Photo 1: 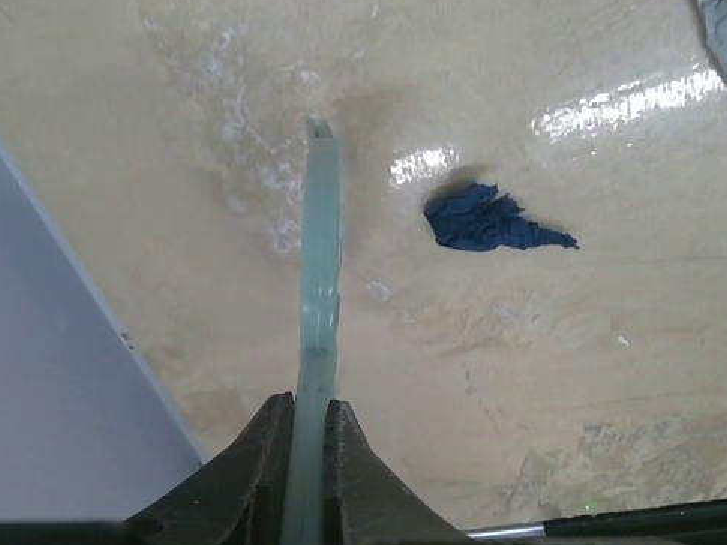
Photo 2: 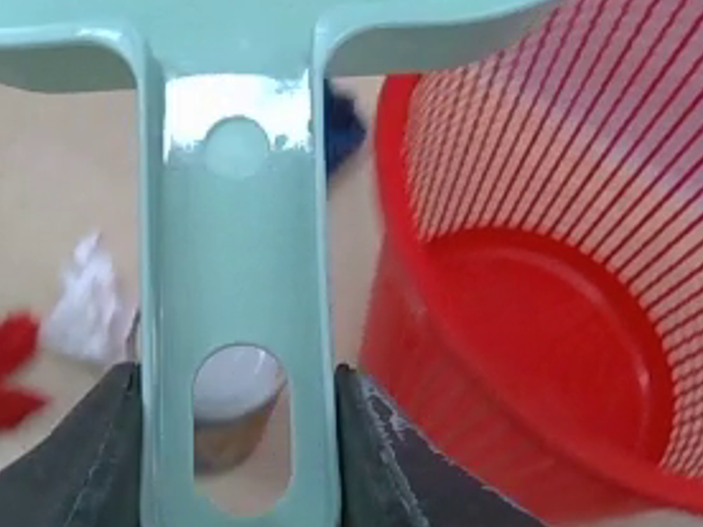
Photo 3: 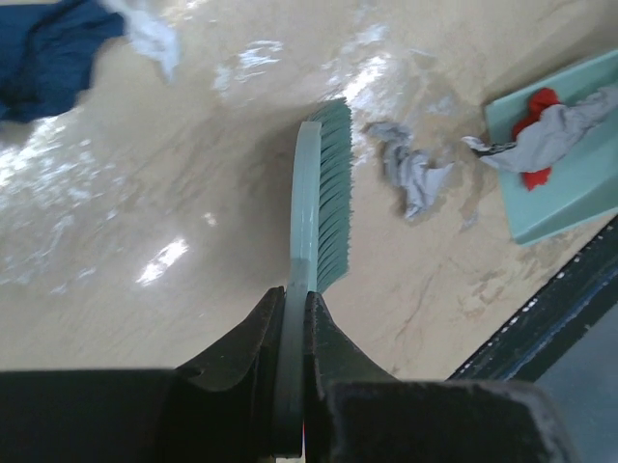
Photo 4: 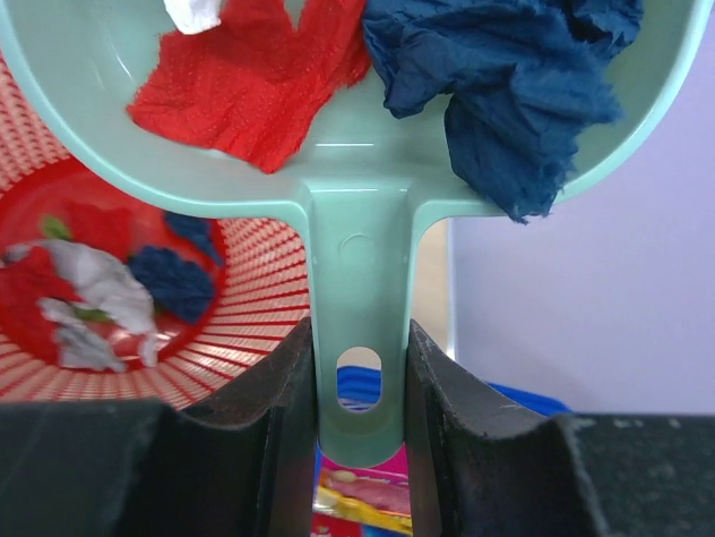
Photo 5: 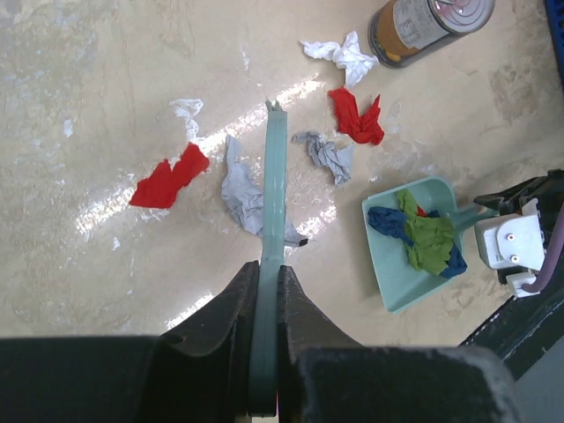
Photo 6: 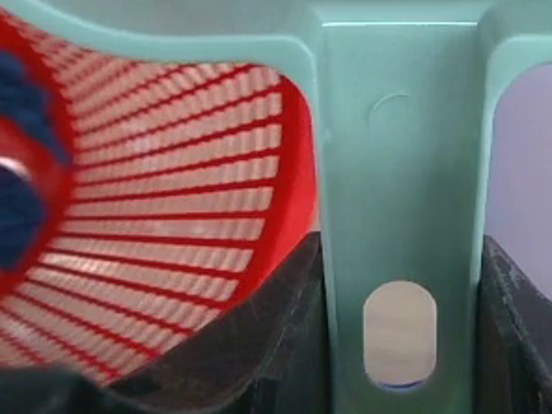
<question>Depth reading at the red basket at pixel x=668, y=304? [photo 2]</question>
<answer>roughly 59 centimetres</answer>
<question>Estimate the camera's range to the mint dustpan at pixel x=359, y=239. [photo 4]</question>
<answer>roughly 11 centimetres</answer>
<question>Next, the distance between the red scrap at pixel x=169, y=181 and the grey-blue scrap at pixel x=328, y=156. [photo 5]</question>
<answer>roughly 17 centimetres</answer>
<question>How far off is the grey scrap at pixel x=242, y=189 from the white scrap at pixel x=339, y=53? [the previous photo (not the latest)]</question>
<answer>roughly 18 centimetres</answer>
